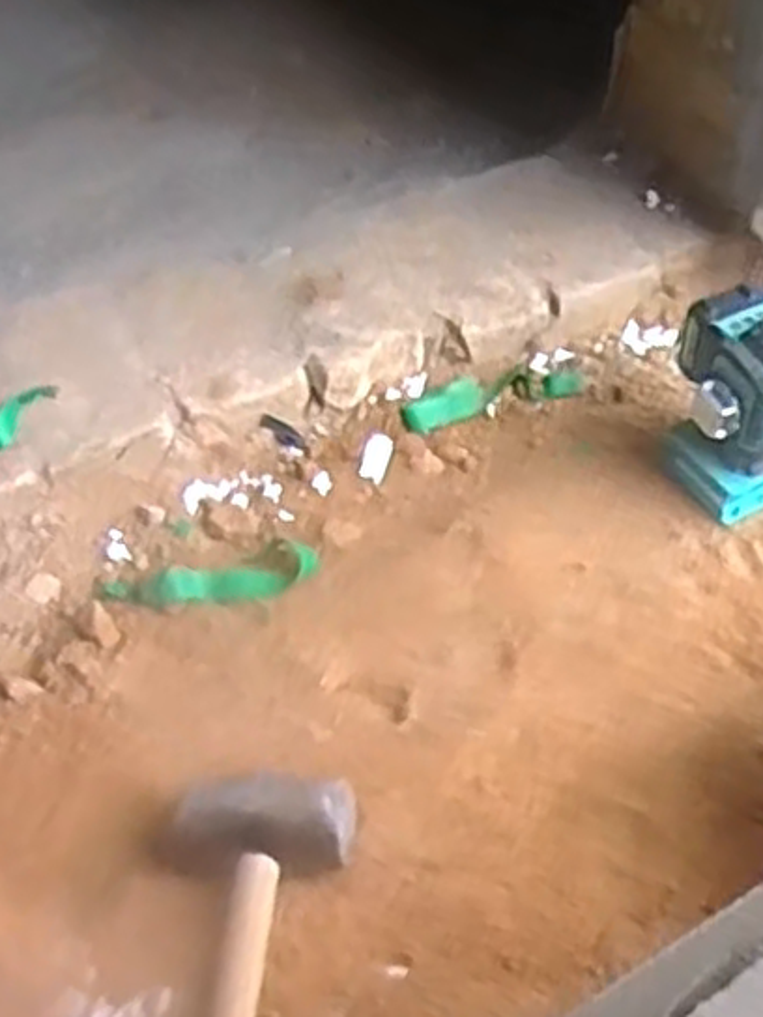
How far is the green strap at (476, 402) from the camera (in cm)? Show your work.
Edge pixels: (400, 416), (578, 370)
True size ≈ 17.4 cm
Size in pixels = √((578 − 400)² + (416 − 370)²) = 184 px
Focal length ≈ 1220 px
Depth = focal length × true size / size in pixels = 1220 × 17.4 / 184 = 115.4 cm
